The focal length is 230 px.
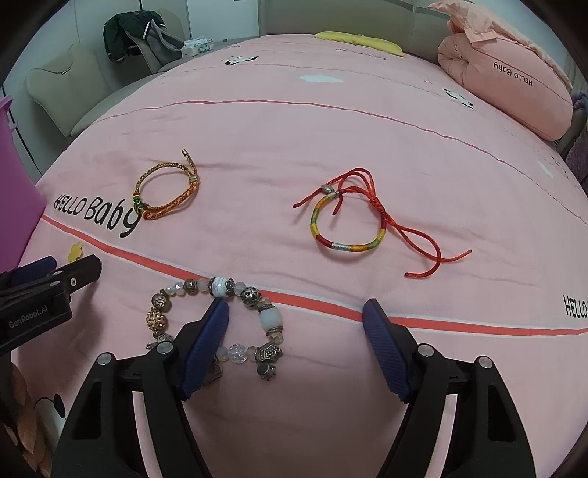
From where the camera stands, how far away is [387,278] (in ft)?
0.379

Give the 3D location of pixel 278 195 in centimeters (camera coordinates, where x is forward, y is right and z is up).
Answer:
(14.6, -1.1, 3.7)

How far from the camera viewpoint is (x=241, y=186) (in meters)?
0.151

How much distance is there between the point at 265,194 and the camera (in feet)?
0.483

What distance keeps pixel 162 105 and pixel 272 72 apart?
0.214 m

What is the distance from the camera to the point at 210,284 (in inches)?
4.32

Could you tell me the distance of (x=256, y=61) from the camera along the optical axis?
0.400 meters

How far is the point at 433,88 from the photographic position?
382mm

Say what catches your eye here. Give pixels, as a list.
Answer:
- folded pink quilt (511, 92)
- gold braided bracelet (165, 191)
- beaded bracelet (220, 286)
- red cord bracelet (352, 224)
- yellow pillow (356, 40)
- beige chair (70, 88)

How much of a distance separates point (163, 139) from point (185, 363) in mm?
234

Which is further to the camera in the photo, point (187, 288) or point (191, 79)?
point (191, 79)

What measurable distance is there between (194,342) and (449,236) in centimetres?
16.4

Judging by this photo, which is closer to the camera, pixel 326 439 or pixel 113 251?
pixel 326 439

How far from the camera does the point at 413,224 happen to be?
0.447 feet

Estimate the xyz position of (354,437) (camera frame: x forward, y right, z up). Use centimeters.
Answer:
(7.4, 2.7, -8.3)

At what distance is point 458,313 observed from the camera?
10.3cm

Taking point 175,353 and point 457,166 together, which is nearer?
point 175,353

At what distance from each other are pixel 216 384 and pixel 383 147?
224mm
